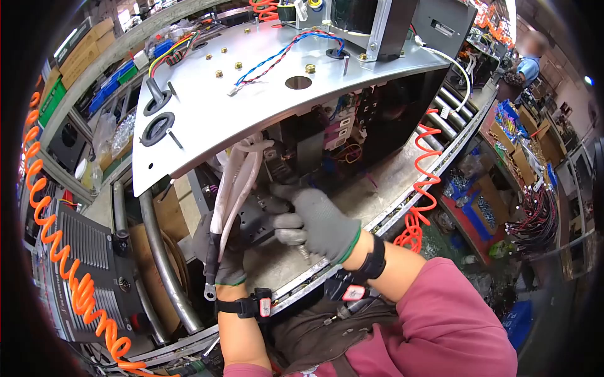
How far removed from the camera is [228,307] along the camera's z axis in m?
0.25

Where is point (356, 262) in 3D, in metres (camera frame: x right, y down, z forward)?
(0.056, 0.097, 0.234)

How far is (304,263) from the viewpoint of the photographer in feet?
1.22

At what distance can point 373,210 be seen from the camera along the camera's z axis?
0.42m

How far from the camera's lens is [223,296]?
257mm

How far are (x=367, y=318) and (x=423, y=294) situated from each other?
314 millimetres

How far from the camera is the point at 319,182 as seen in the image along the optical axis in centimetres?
45.2

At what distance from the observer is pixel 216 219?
0.715 ft

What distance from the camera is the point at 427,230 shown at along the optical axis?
1160 millimetres

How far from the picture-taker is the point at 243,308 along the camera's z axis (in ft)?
0.84

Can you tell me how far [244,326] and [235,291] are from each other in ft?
0.21

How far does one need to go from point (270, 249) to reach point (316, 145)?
23.4cm

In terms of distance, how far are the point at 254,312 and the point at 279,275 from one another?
97 mm

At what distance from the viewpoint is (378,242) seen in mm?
245

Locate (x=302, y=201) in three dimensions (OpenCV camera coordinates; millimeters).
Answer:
(-13, 15, 232)

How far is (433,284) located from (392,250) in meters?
0.08

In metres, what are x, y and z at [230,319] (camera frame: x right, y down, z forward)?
(-0.135, 0.214, 0.242)

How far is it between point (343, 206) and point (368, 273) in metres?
0.22
